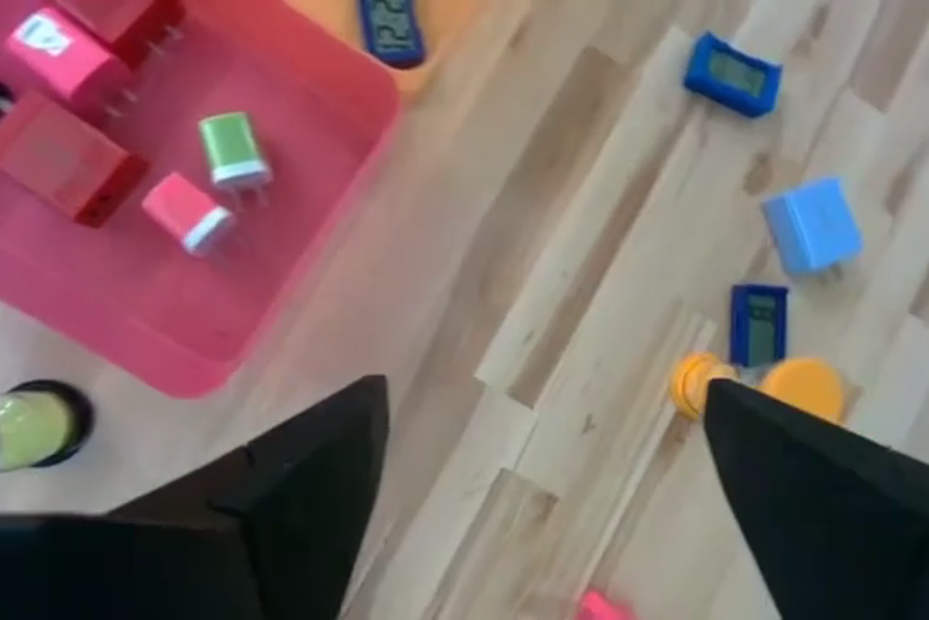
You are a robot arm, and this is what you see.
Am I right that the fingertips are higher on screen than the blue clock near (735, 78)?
no
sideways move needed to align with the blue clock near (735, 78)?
0.152 meters right
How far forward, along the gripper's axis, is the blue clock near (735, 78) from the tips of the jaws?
0.315 meters
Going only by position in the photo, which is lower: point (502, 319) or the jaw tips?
the jaw tips
